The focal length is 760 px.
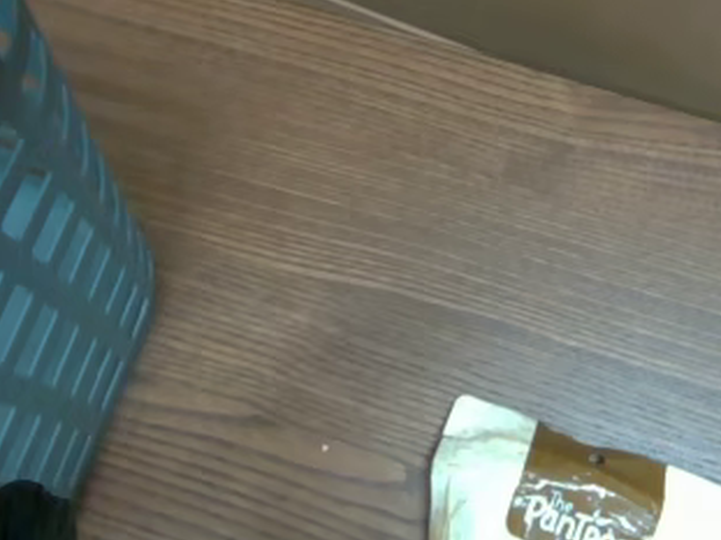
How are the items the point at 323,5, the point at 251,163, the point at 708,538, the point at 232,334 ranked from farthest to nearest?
1. the point at 323,5
2. the point at 251,163
3. the point at 232,334
4. the point at 708,538

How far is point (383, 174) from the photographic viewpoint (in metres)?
0.45

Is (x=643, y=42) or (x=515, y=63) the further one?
(x=515, y=63)

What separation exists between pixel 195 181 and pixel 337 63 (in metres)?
0.12

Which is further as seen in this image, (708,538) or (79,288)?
(708,538)

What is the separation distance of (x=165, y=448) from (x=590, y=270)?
249 millimetres

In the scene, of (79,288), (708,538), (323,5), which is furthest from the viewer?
(323,5)

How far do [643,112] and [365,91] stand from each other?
0.566ft

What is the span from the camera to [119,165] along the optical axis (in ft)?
1.51

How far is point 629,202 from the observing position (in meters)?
0.43

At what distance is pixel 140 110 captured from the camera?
474 mm

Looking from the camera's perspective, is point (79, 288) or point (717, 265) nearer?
point (79, 288)

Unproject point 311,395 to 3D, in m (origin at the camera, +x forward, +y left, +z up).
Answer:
(0.405, 0.025, -0.066)

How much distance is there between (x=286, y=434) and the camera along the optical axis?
1.309ft

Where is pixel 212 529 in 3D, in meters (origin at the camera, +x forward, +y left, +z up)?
(0.385, 0.073, -0.130)

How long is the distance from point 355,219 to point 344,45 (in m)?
0.12

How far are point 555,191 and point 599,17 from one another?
0.10 m

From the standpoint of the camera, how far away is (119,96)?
1.568 feet

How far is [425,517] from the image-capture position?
1.245ft

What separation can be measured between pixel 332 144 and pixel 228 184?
66mm

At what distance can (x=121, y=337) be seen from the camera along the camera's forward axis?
0.37 metres

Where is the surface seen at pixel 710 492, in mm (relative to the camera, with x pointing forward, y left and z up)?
(364, -176, -112)

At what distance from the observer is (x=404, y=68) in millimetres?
472
